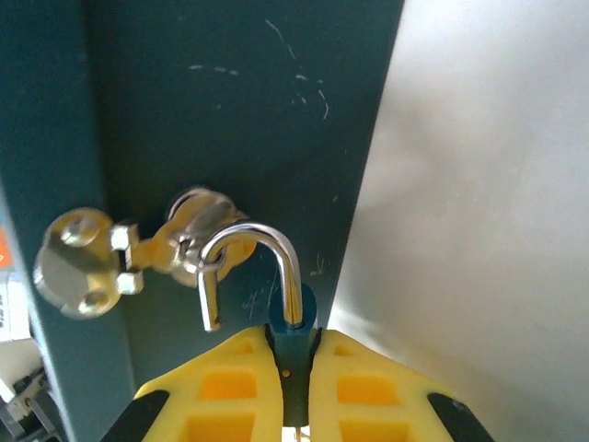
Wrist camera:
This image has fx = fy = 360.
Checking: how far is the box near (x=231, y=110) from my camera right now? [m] ~0.074 m
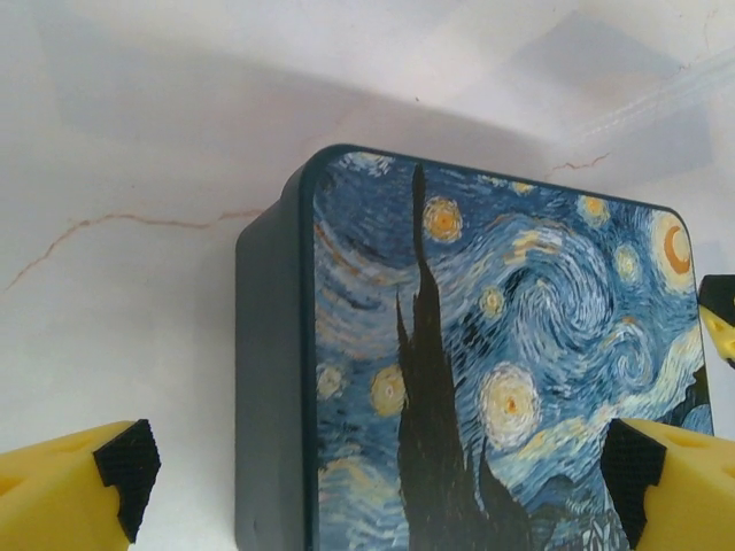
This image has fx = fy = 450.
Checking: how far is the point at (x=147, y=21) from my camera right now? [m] ~0.163 m
